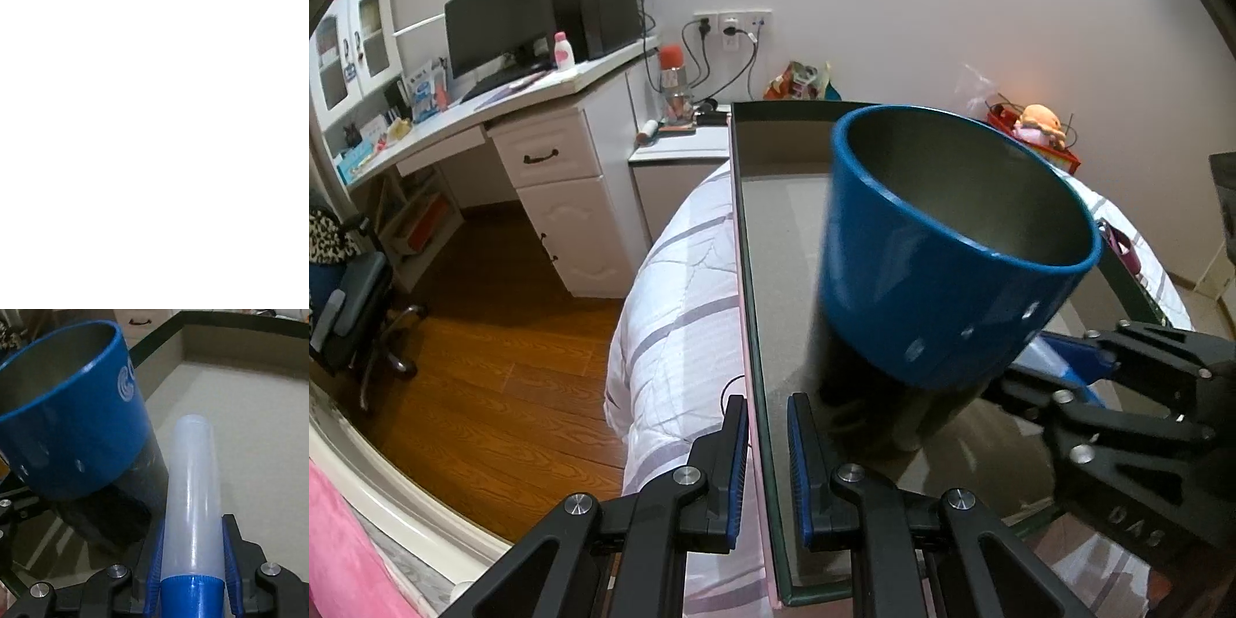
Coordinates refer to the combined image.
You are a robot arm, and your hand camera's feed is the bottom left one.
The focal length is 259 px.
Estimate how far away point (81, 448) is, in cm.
7.5
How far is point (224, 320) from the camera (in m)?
0.237
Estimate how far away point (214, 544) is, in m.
0.101
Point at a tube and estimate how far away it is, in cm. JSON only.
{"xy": [192, 506], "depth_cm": 11.2}
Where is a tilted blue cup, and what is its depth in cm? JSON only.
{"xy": [62, 418], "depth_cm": 6.5}
